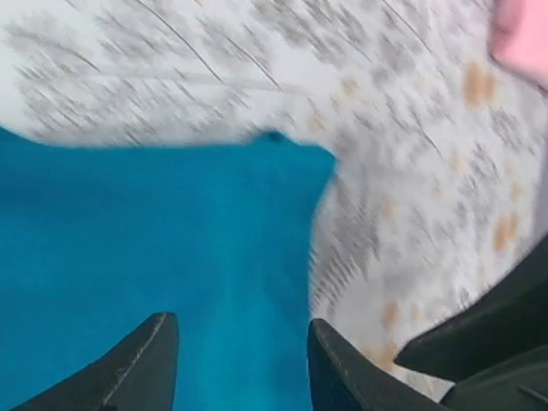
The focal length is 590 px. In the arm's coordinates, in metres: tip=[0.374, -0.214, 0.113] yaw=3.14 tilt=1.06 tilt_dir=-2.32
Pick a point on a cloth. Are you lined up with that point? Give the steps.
Cloth: at (14, 255)
Spot straight below the gripper: (38, 275)
Offset right in the picture ≈ -0.009 m
Offset up in the picture ≈ 0.009 m
Picture right, in the arm's axes = (cos(yaw), sin(yaw)) = (cos(3.14), sin(3.14)) = (-1.000, 0.002)
Picture up, in the arm's axes = (-sin(yaw), cos(yaw)) = (-0.002, -1.000)
Move = offset right × picture right + offset up × picture up = -0.009 × (-1.000, 0.002) + 0.009 × (-0.002, -1.000) = (0.009, -0.009) m
Goal = tip + move = (0.374, -0.214) + (0.009, -0.009) = (0.383, -0.223) m
Distance to move = √(0.009² + (-0.009)²) = 0.013 m
Lined up (within 0.02 m)? 0.013 < 0.02, so yes
